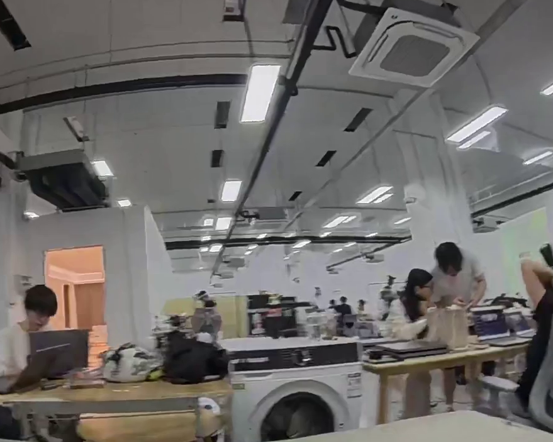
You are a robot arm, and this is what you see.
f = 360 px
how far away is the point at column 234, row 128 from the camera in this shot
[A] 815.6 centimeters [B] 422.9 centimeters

A

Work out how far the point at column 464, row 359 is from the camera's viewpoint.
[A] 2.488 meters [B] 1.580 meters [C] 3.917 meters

B

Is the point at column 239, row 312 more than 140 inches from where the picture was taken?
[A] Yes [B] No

A

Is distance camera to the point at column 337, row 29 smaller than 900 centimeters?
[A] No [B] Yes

B

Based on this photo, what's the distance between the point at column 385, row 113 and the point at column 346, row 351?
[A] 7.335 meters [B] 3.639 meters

A

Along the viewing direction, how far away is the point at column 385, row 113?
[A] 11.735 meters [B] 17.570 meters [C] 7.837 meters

C

